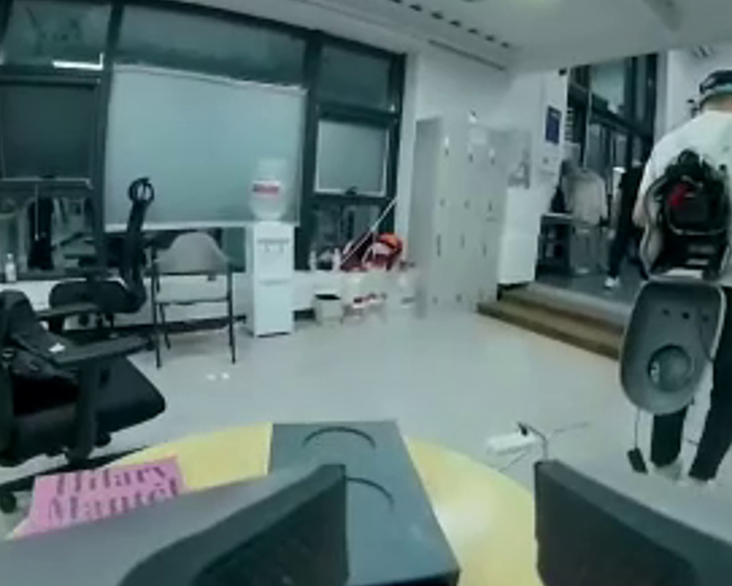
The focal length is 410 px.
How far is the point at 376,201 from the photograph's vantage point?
12.599ft

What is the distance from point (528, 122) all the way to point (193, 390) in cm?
414.0

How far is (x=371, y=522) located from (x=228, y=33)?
11.870 ft

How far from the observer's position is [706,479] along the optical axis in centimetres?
119.3

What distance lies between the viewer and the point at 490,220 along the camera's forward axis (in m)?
3.622

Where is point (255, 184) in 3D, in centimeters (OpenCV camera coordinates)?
(-79.4, -75.1, 282.9)

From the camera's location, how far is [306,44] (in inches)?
126.56

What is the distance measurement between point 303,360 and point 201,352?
0.678 metres

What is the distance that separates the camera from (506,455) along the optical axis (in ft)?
5.430

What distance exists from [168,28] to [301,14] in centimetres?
105.6

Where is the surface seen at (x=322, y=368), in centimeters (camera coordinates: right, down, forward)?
(-26.7, 46.2, 251.0)

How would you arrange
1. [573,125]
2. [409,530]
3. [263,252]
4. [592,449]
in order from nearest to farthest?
1. [409,530]
2. [592,449]
3. [263,252]
4. [573,125]

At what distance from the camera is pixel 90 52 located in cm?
248.4

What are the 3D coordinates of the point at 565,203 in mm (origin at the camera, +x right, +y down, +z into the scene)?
(2532, -1127, 4721)

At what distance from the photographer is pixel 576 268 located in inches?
176.61

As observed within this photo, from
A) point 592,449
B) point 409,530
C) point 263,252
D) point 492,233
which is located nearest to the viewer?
point 409,530

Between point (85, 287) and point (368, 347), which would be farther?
point (368, 347)

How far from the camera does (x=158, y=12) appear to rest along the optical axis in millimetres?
2626

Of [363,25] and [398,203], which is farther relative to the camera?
[398,203]

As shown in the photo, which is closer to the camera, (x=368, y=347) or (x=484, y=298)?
(x=368, y=347)

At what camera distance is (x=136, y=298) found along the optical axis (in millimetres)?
2396

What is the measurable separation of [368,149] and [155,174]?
1870mm

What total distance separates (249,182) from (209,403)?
6.393 ft
